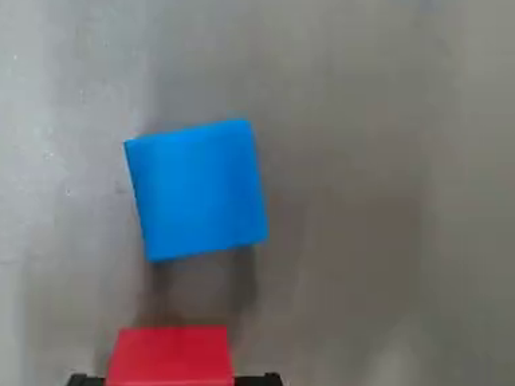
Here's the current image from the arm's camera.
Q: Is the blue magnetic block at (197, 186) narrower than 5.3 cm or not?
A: yes
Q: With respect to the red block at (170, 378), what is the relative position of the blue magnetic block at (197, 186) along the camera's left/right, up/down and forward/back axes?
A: right by 0.6 cm; up by 4.9 cm; forward by 1.3 cm
